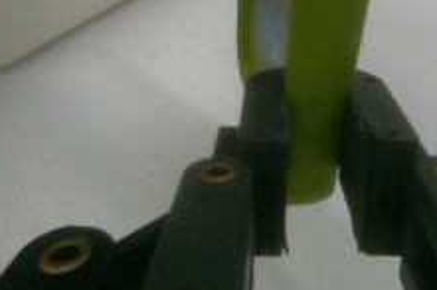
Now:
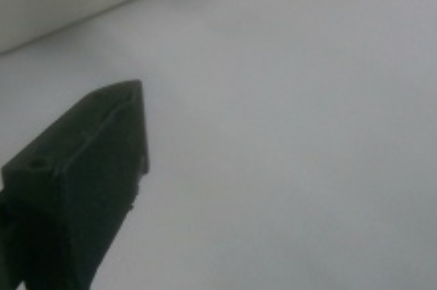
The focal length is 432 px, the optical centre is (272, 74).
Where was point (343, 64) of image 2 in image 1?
out of view
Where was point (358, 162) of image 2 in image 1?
out of view
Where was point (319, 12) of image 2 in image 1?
out of view
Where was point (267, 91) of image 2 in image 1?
hidden
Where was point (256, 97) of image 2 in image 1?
hidden
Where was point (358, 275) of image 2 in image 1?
out of view
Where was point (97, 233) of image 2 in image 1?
on the gripper
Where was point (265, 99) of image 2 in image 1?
hidden
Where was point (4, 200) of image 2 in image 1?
on the gripper
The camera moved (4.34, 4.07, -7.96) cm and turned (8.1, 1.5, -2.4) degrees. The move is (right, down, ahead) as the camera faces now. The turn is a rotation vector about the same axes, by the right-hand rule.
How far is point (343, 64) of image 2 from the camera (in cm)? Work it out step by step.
Match in image 1: out of view, so can't triangulate
Depth by eye ≈ 29.7 cm
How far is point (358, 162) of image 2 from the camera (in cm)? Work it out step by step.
Match in image 1: out of view, so can't triangulate
Depth by eye ≈ 23.0 cm
